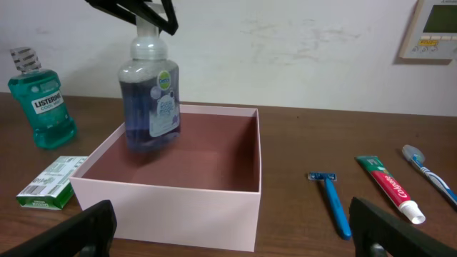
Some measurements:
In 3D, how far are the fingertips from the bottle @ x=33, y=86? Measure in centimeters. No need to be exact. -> 45 cm
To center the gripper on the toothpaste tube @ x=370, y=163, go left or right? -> right
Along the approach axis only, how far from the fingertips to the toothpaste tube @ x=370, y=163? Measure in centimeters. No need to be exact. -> 26 cm
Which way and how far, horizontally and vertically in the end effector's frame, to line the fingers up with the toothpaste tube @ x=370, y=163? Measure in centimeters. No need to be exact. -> 24 cm to the right / 15 cm down
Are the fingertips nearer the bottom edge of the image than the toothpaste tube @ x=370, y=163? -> yes
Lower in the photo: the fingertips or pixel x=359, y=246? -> pixel x=359, y=246
